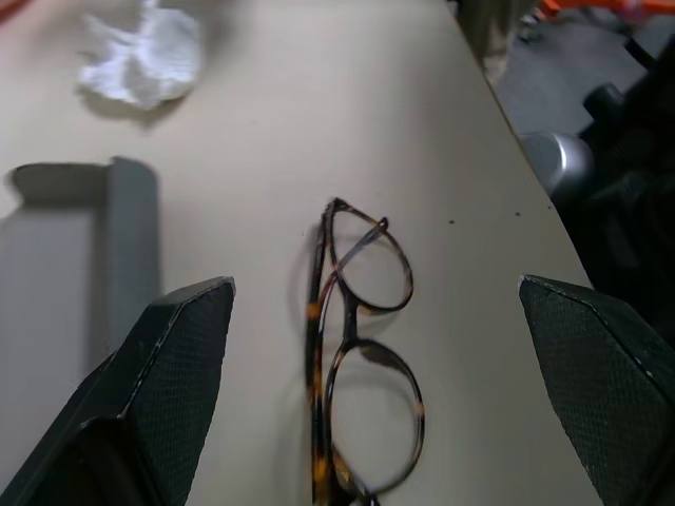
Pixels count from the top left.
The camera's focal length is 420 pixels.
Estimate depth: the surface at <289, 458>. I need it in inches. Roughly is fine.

I'd say 6 inches.

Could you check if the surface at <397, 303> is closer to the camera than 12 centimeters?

no

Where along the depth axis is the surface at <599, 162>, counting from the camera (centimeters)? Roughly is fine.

Estimated at 39 centimeters.

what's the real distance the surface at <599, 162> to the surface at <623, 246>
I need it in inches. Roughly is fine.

Close to 5 inches.

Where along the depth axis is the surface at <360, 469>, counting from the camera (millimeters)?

154 millimeters or so.

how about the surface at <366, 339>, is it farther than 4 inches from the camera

yes

